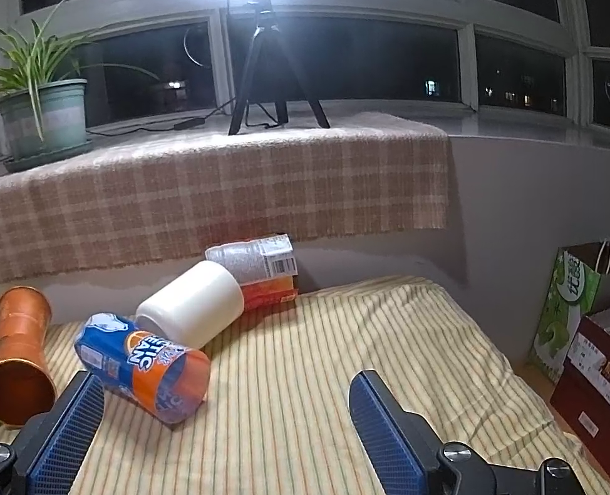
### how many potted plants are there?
there's just one potted plant.

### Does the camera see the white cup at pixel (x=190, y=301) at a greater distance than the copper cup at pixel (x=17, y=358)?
yes

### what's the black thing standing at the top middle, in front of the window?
a tripod

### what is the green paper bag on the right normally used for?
carrying shopping or gifts

